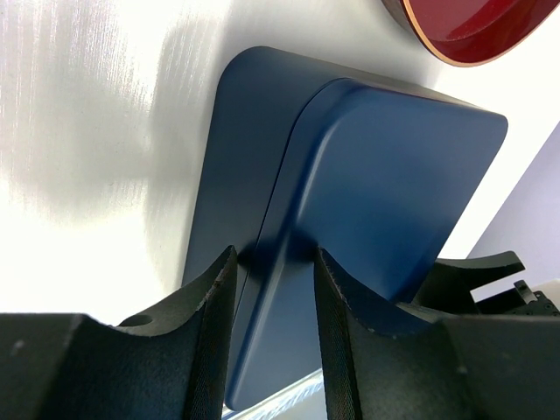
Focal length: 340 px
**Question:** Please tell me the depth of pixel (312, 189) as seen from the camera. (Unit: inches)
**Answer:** 4.7 in

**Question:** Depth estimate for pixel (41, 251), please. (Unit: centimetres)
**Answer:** 13.2 cm

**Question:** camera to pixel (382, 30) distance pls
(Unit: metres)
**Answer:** 0.181 m

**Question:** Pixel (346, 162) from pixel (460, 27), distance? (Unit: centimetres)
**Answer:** 17.9 cm

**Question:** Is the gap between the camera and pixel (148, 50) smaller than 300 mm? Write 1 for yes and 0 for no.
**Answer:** 1

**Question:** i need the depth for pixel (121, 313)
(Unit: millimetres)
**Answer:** 176 mm

